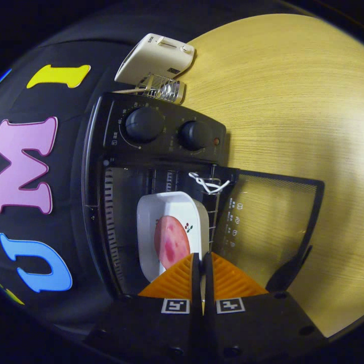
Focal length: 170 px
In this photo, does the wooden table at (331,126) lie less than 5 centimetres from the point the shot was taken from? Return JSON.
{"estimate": false}
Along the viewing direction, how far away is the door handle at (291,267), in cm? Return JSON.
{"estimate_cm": 15.6}
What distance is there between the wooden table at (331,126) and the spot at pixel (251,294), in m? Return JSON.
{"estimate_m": 0.213}
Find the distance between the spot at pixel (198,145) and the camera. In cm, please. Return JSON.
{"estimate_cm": 18.4}
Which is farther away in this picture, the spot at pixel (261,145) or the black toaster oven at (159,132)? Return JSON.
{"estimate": "spot at pixel (261,145)"}
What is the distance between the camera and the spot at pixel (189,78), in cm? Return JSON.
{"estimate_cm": 31.7}
